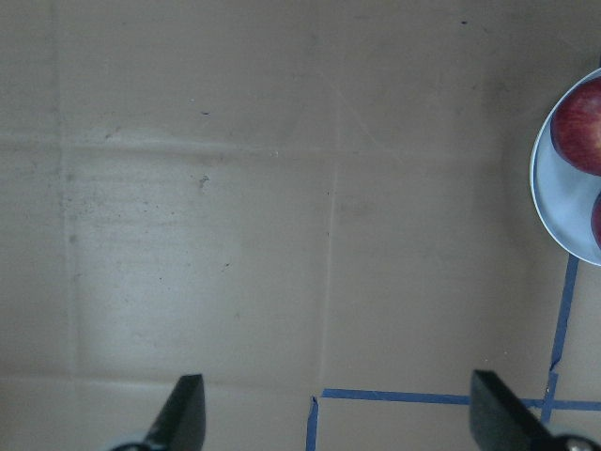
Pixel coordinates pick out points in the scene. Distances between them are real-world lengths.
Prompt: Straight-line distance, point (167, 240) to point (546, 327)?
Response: About 0.377 m.

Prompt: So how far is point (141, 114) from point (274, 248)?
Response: My estimate is 0.172 m.

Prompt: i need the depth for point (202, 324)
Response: Roughly 0.430 m from the viewpoint.

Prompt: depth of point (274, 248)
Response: The depth is 0.415 m.

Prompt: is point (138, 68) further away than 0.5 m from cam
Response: no

